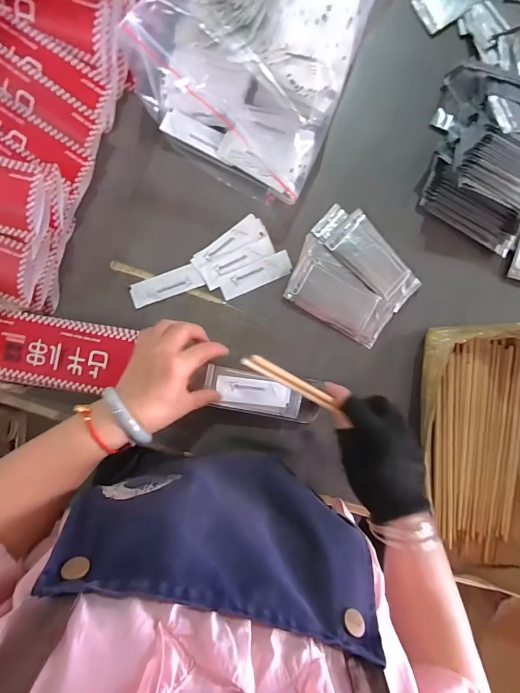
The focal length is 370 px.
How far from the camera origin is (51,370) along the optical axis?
1.421 feet

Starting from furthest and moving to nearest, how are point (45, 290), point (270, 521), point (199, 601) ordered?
1. point (45, 290)
2. point (270, 521)
3. point (199, 601)

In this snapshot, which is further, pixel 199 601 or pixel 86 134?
pixel 86 134

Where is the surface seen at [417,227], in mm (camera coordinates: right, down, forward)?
(202, -153, 471)

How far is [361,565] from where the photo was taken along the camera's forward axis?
28.5cm

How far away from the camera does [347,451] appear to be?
361 mm

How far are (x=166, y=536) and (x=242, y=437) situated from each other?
223mm

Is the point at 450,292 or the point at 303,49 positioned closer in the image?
the point at 303,49

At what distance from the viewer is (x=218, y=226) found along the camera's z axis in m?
0.451

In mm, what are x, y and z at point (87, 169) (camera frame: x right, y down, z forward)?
(-198, -203, 422)

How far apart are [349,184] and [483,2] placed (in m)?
0.258

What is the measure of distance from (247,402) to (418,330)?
23.7 cm

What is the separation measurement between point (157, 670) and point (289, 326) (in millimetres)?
349

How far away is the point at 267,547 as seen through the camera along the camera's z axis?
264mm

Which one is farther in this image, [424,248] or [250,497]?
[424,248]

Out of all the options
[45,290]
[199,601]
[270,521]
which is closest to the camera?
[199,601]

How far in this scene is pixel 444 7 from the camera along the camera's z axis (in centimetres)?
44.9

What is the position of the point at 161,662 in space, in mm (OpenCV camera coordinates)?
(-50, 162, 188)

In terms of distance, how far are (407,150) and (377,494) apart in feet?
1.361

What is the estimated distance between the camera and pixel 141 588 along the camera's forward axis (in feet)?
0.705

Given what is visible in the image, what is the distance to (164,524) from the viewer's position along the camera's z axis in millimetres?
257

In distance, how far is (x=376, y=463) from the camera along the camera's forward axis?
0.353 m

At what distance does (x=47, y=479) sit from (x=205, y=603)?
20.9cm
